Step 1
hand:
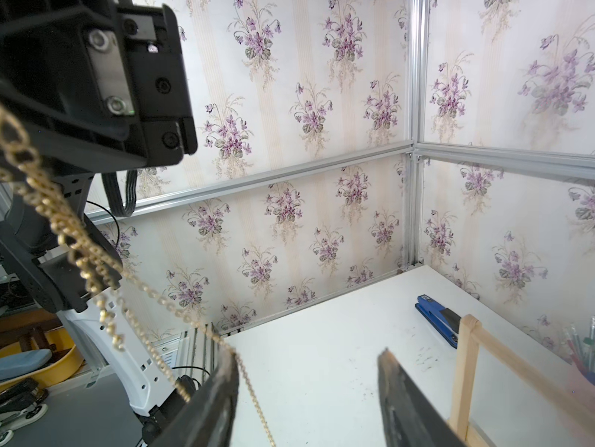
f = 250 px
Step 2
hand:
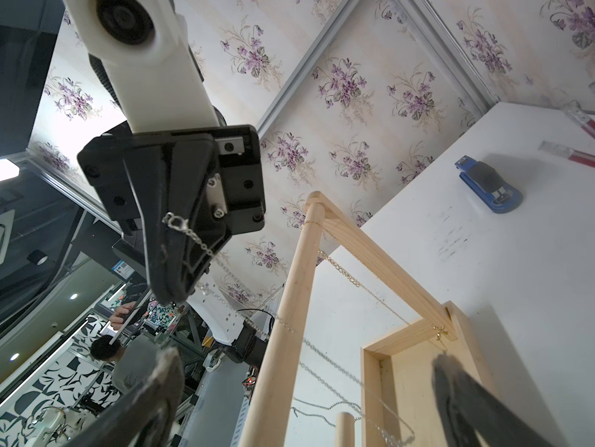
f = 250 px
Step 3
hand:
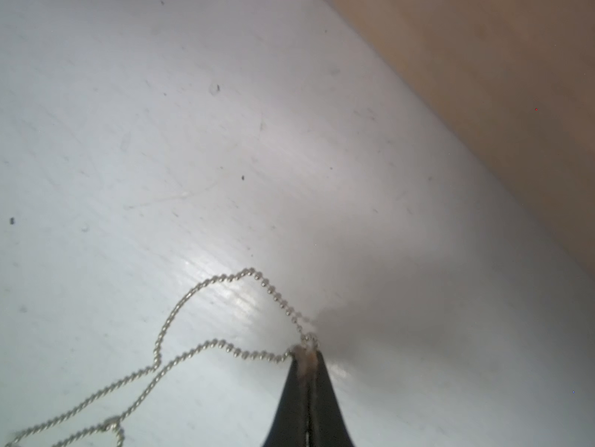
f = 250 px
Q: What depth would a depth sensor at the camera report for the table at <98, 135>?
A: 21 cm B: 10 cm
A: B
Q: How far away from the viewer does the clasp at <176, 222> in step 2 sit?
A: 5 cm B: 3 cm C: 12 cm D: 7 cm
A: C
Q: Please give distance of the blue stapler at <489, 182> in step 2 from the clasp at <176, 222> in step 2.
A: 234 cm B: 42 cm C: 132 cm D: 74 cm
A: B
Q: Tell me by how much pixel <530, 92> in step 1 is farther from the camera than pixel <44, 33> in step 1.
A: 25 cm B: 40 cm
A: B
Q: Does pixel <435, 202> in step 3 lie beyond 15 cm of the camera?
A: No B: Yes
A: A
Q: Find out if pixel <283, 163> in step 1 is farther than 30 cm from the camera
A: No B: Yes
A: B
